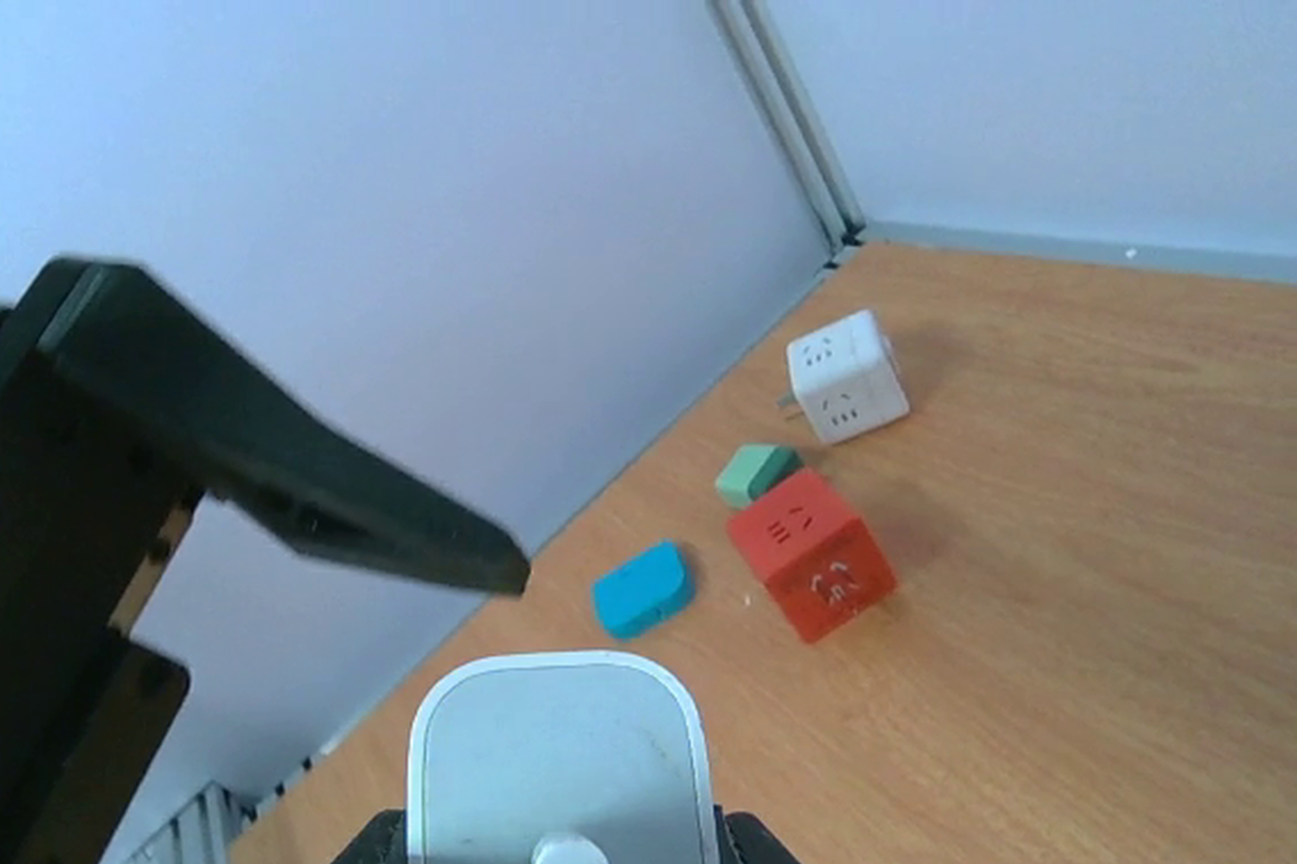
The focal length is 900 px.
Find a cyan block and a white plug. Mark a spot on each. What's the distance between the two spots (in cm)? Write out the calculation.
Cyan block: pixel (650, 587), depth ≈ 57.3 cm
White plug: pixel (844, 365), depth ≈ 54.2 cm
Difference in the image plane ≈ 17.7 cm
Depth difference = 57.3 − 54.2 = 3.1 cm
Total distance = √(difference in the image plane² + depth difference²) = √(17.7² + 3.1²) = 18.0 cm
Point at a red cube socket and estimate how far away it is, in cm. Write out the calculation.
Pixel: (812, 552)
Edges: (771, 491), (853, 615)
Span in pixels = √((853 − 771)² + (615 − 491)²) = 149 px
Real span ≈ 8.0 cm
Distance = focal length × real span / span in pixels = 900 × 8.0 / 149 = 48.3 cm
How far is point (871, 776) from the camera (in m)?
0.417
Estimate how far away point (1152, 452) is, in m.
0.445
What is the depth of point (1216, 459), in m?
0.422
